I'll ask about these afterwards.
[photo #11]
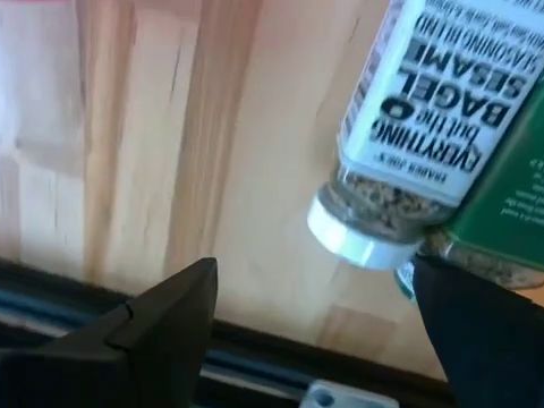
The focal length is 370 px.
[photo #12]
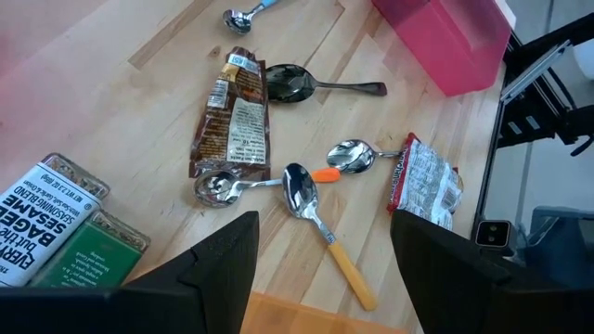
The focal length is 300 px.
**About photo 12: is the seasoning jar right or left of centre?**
Left.

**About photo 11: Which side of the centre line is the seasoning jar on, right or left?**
Right.

